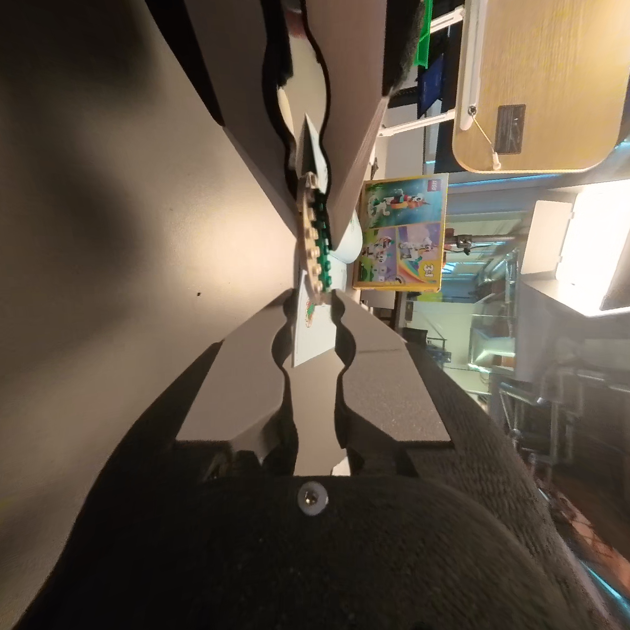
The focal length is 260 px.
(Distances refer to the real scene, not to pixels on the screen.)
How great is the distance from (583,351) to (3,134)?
4.785m

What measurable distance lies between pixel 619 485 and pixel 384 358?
5.022m

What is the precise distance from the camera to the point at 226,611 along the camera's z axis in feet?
0.125

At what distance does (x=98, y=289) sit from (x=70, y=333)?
1.8cm

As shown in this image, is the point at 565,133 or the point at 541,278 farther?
the point at 541,278

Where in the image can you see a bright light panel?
(597,248)

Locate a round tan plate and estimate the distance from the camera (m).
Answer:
[308, 235], 0.108 m

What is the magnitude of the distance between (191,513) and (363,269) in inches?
17.58

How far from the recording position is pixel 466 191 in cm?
474.4

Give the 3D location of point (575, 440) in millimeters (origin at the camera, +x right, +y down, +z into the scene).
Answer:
(3693, 1782, 3754)

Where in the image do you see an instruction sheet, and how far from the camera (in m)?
(313, 337), 0.309 m

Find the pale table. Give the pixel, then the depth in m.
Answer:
(136, 239), 0.112 m

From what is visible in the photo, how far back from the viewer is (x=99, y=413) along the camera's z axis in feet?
0.340

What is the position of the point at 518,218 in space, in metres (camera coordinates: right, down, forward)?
(3.585, -1.696, 4.655)

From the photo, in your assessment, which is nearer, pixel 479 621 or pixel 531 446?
pixel 479 621

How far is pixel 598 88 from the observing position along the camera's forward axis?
392mm

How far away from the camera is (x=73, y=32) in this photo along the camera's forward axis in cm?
8.8

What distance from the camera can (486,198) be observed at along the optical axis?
462.2 centimetres

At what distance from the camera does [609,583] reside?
2.482m

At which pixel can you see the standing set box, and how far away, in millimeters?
[402,235], 446 millimeters

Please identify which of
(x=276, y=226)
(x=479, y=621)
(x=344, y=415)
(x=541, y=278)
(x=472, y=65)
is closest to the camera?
(x=479, y=621)

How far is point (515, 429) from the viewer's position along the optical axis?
176.57 inches

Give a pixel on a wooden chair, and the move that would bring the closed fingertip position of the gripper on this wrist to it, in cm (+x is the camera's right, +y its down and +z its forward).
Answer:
(528, 85), offset (32.3, -33.3, 24.6)
